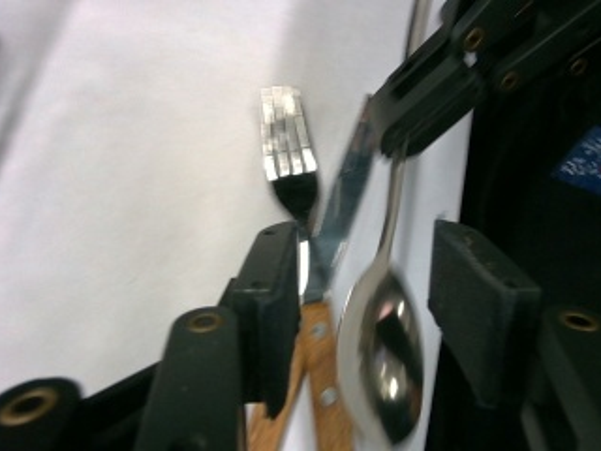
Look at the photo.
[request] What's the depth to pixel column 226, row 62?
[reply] Approximately 0.213 metres.
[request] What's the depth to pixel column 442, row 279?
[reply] Approximately 0.094 metres.
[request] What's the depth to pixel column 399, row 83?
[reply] Approximately 0.141 metres.
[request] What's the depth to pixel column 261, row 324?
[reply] Approximately 0.074 metres.
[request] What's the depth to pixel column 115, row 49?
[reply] Approximately 0.214 metres.
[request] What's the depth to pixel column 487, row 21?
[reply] Approximately 0.113 metres.
